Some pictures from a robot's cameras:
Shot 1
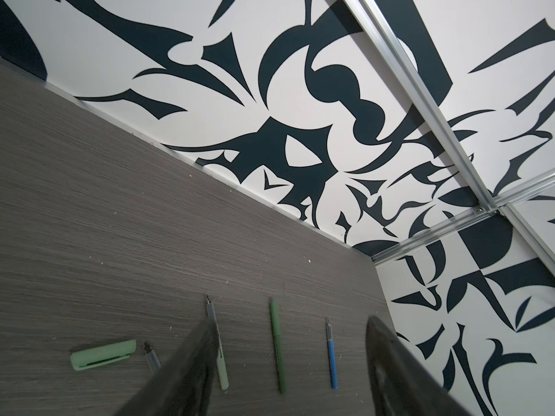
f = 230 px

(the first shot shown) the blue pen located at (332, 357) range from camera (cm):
50.2
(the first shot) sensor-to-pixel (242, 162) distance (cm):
55.6
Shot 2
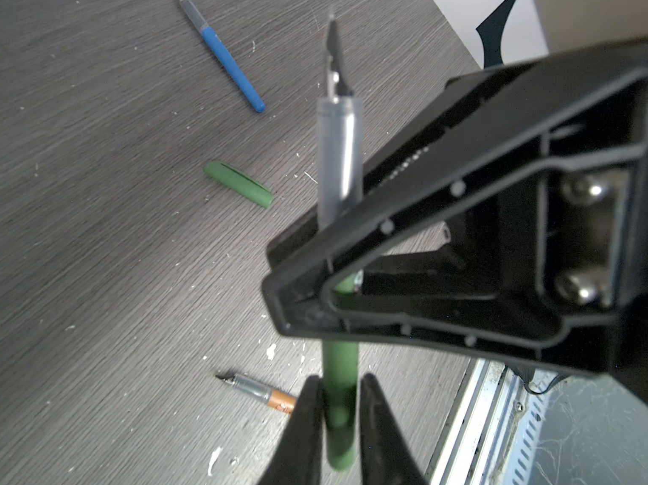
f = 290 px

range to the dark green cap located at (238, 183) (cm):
24.3
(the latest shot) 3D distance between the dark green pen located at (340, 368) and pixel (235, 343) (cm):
17.3
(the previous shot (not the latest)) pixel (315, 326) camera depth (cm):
52.6
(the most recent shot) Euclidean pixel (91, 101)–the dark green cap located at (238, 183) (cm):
11.8
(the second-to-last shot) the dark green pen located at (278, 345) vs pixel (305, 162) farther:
pixel (305, 162)
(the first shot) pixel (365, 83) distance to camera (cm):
43.3
